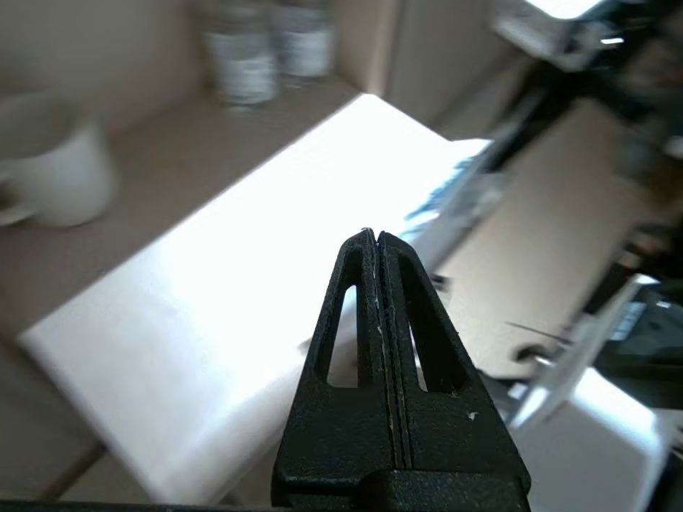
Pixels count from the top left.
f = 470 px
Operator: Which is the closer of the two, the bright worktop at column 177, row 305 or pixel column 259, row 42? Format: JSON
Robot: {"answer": "bright worktop at column 177, row 305"}
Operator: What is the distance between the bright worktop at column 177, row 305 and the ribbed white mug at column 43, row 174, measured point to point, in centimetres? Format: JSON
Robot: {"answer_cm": 16.6}
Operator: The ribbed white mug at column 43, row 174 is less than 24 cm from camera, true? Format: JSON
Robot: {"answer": false}
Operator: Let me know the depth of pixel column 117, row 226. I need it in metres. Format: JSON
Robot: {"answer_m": 0.461}
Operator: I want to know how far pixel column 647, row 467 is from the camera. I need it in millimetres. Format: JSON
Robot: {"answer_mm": 311}
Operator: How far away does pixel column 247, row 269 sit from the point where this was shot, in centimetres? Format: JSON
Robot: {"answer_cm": 44.5}
